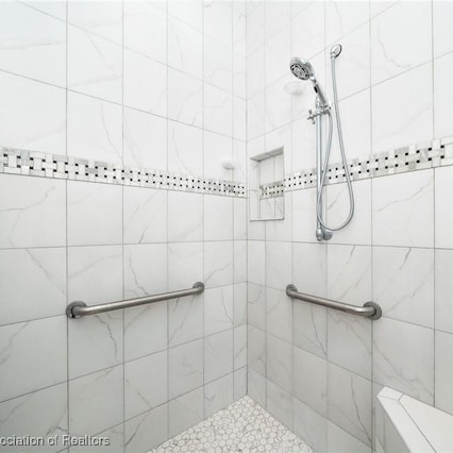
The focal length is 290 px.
**Question:** Distance of the recessed shower niche from the lens? No need to be exact.
**Answer:** The recessed shower niche lies at roughly 5 ft from the camera.

**Question:** Say the depth of the shower head located at [307, 74]. No need to be exact.
**Answer:** The shower head located at [307, 74] lies at roughly 4 ft from the camera.

**Question:** How much distance separates the camera from the point at [62, 352]? No need to be exact.
**Answer:** The distance between the camera and the point at [62, 352] comes out to 4 ft.

**Question:** Note to self: check how much farther the point at [251, 103] is from the camera than the point at [437, 371]. No need to be exact.
**Answer:** Along the optical axis, the point at [251, 103] is offset behind the point at [437, 371] by 2 ft.

**Question:** Let me know whether the point at [292, 225] is farther from the camera than 9.4 ft. Reply YES or NO.
**Answer:** NO

